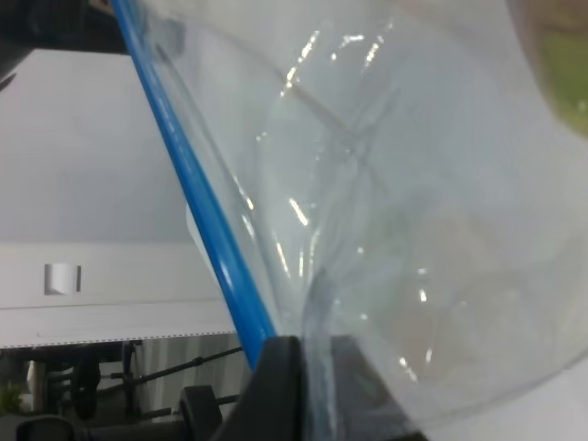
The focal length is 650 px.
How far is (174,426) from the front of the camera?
0.54 m

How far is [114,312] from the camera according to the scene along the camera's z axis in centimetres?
132.7

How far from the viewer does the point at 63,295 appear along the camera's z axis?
1282mm

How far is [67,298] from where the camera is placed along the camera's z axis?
4.231 ft
